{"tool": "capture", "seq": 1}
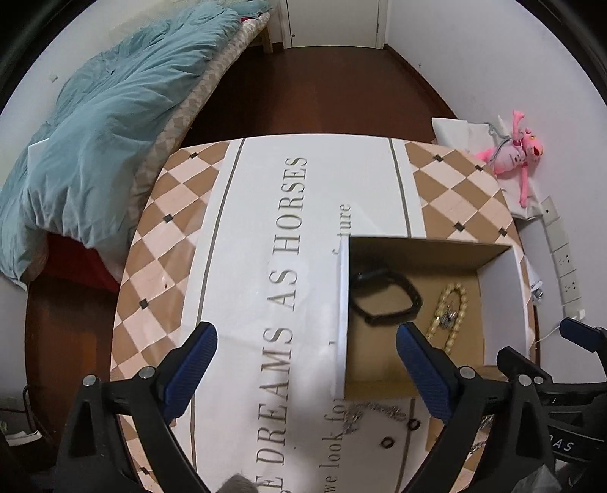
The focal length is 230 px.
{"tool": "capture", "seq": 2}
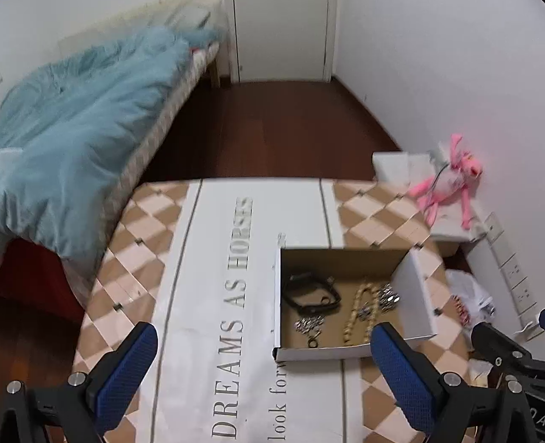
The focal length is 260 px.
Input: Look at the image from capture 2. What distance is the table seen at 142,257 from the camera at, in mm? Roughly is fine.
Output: 375 mm
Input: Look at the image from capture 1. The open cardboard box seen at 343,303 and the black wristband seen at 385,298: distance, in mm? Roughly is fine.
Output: 87 mm
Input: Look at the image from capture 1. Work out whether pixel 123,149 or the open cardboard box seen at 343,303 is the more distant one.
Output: Pixel 123,149
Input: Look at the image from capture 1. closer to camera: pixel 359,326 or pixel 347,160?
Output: Pixel 359,326
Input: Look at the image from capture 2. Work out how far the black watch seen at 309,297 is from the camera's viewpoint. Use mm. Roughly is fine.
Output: 334 mm
